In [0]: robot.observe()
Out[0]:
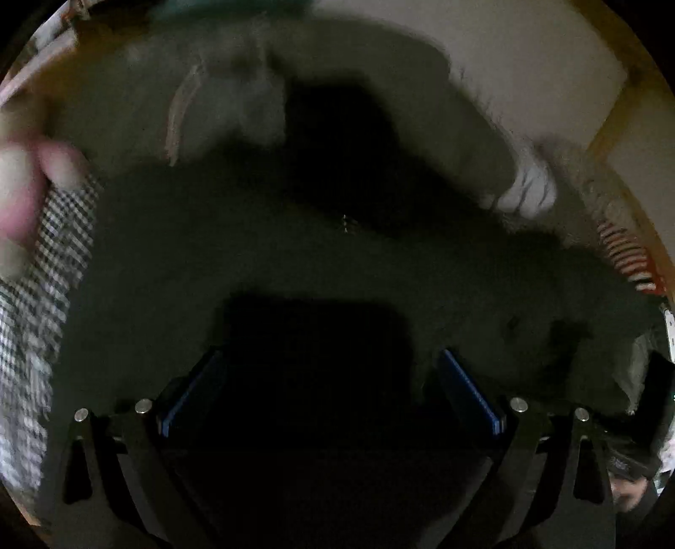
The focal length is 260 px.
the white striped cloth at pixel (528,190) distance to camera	32.7 cm
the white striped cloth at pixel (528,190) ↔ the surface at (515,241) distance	17.1 cm
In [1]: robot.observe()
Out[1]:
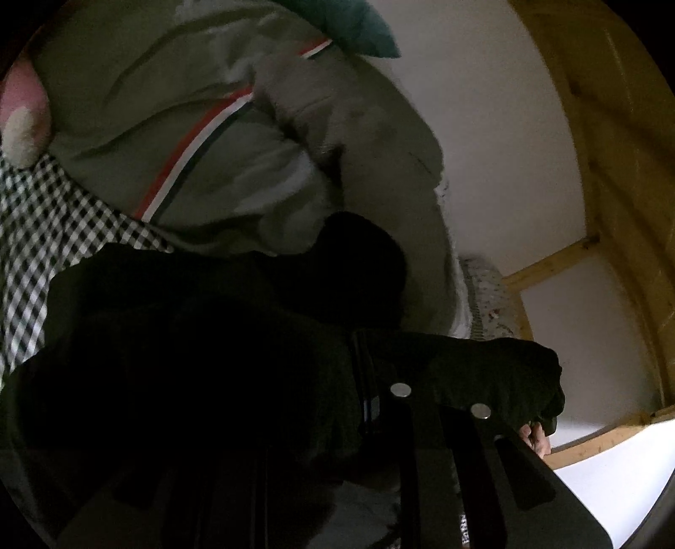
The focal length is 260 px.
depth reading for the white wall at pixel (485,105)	68.1 cm
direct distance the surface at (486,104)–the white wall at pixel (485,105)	0.9 cm
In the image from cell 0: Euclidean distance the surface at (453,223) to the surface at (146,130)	37.2 cm
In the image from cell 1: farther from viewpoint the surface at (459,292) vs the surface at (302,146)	The surface at (459,292)
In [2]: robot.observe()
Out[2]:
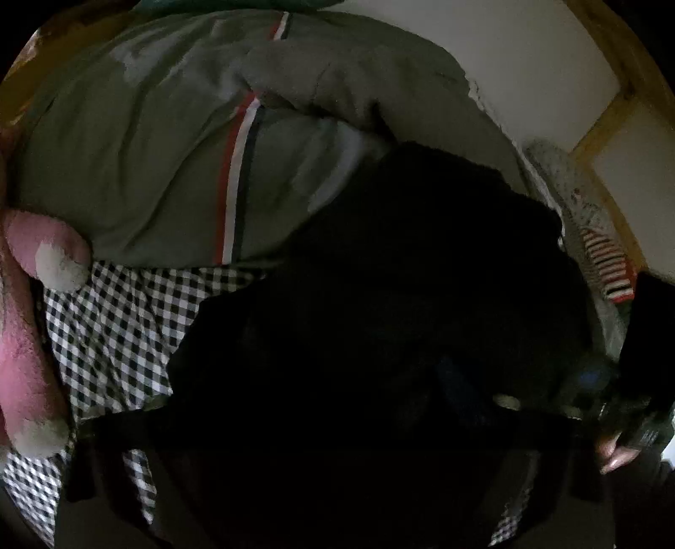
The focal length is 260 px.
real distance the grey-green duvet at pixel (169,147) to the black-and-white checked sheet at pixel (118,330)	17.8 cm
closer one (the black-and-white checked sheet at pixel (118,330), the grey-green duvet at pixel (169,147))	The grey-green duvet
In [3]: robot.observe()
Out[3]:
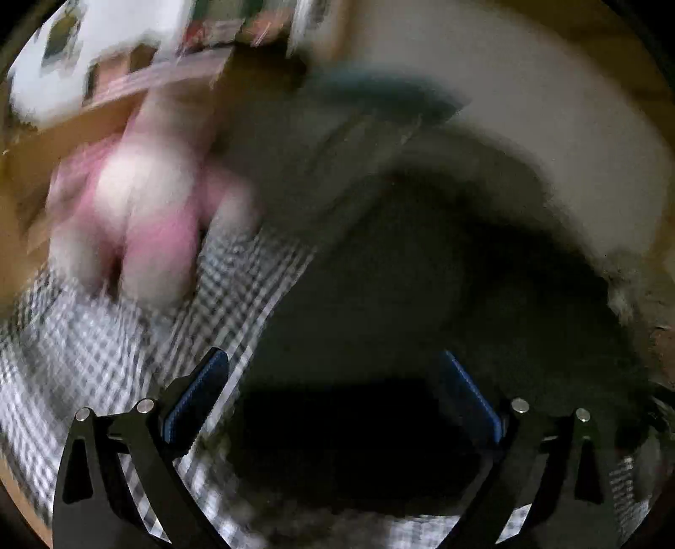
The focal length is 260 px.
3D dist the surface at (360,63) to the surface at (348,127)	60.8 cm
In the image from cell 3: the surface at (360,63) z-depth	74.2 cm
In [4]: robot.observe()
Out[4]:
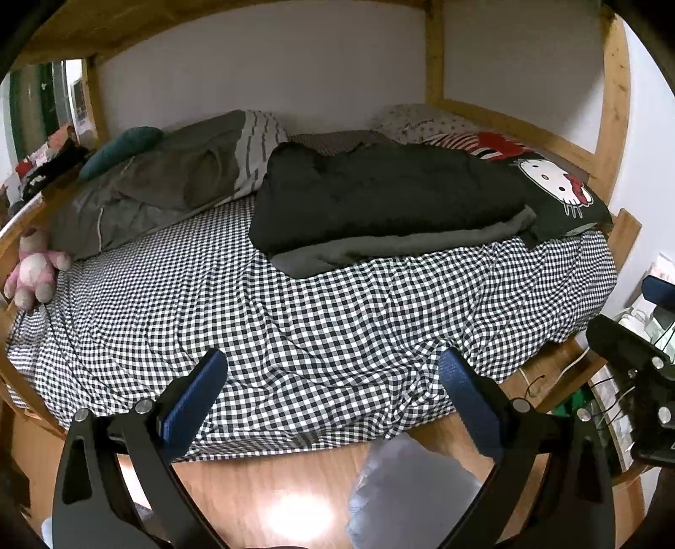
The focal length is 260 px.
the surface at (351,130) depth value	130.9 cm
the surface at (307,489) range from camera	54.8 cm
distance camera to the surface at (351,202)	49.8 cm
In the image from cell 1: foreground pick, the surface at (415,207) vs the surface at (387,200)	The surface at (387,200)
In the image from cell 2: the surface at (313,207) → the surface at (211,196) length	8.8 cm
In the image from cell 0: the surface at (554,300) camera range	22.3 cm
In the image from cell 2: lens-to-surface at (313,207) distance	21.5 cm
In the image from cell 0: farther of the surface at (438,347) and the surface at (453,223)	The surface at (453,223)
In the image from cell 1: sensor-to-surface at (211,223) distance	22.4 cm
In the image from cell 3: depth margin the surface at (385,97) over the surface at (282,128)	13.2 cm
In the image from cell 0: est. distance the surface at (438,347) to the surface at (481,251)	11.8 cm
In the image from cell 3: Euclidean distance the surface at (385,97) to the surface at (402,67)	39.8 cm
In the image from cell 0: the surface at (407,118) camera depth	23.8 cm
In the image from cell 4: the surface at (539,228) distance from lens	44.1 cm
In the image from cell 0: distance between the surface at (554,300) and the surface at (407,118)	26.7 cm
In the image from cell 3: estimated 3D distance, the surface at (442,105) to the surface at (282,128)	46.3 cm
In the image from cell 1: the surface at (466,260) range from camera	133.2 cm
